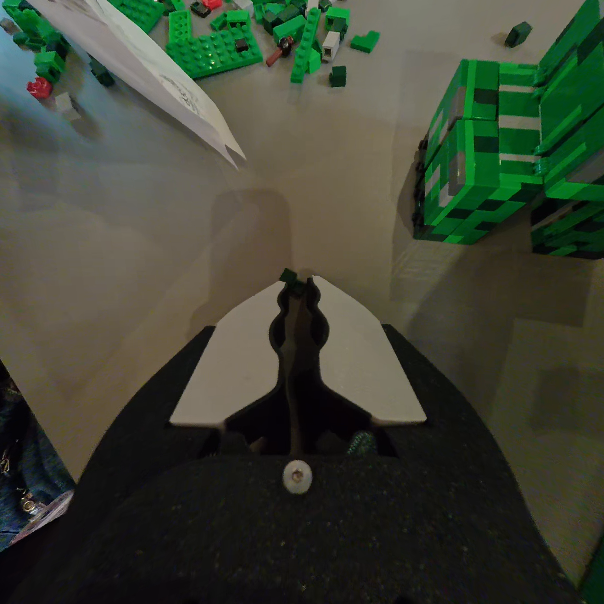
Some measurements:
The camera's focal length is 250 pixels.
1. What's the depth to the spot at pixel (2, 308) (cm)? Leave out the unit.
15.5
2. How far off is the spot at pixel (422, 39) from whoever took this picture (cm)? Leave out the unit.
18.3
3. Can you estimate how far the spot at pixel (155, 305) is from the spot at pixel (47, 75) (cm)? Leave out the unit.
20.4
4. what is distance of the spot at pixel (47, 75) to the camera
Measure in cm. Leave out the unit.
19.0
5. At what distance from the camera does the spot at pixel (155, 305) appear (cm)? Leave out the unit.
15.0
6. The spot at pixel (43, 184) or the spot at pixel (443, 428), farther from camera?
spot at pixel (43, 184)
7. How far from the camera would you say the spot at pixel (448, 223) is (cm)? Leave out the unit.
13.0
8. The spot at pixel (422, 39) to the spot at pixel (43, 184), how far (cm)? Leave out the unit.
28.7
